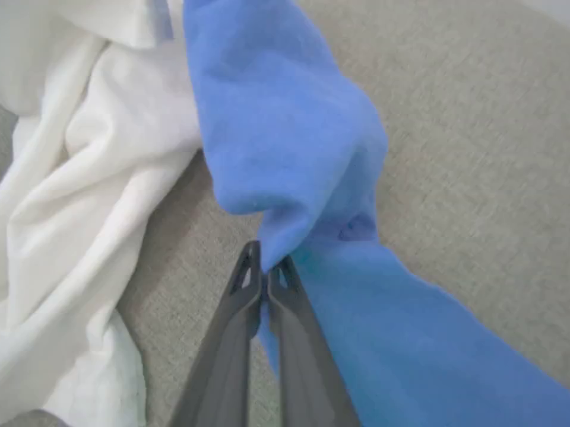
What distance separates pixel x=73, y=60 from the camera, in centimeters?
14.3 cm

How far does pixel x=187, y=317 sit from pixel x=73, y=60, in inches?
5.7 in

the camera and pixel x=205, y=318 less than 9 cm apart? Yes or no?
No

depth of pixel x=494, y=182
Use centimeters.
16.2 cm

